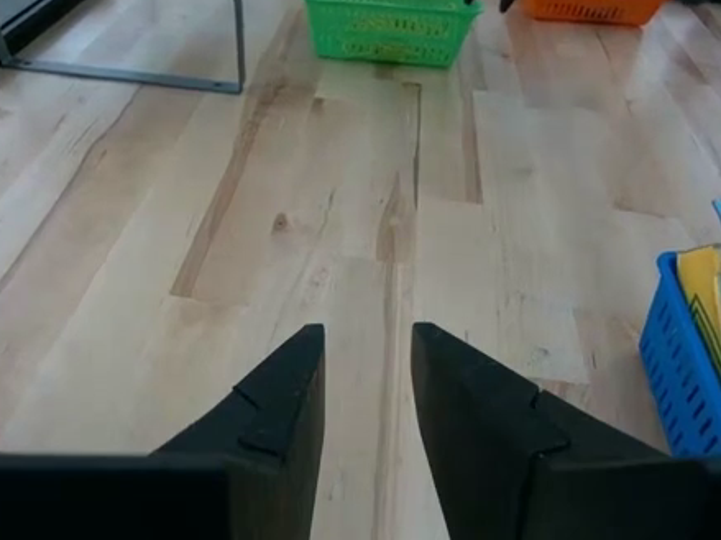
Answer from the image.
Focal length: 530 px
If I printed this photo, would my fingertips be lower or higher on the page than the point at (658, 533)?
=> higher
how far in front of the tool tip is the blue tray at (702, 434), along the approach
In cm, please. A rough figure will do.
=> 7 cm
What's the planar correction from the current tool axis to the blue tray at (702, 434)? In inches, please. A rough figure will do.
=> 5 in right; 3 in down
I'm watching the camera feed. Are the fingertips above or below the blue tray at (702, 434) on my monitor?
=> above
